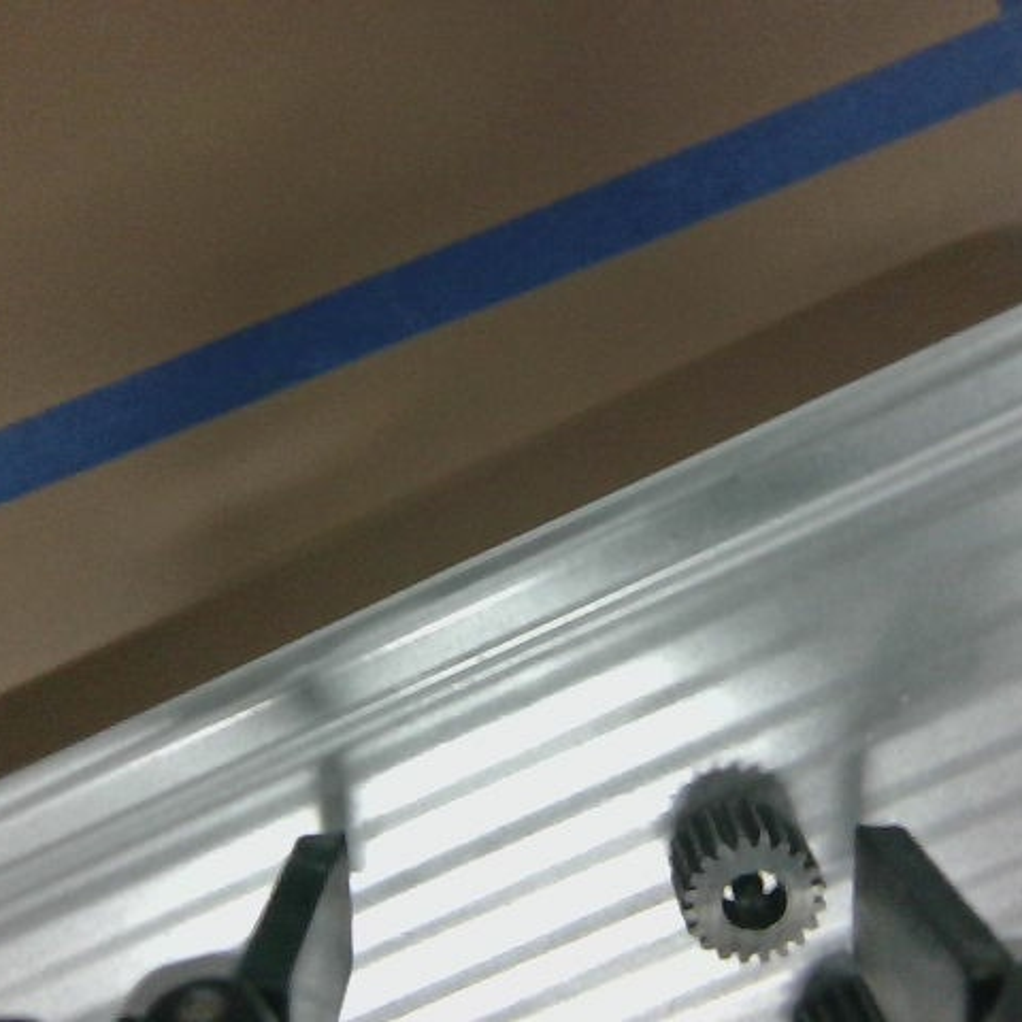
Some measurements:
how far away is the small toothed gear at (744, 867) from the camera in this shot
14.7 centimeters

The small toothed gear at (744, 867) — how wide is it in reality?
2.1 centimeters

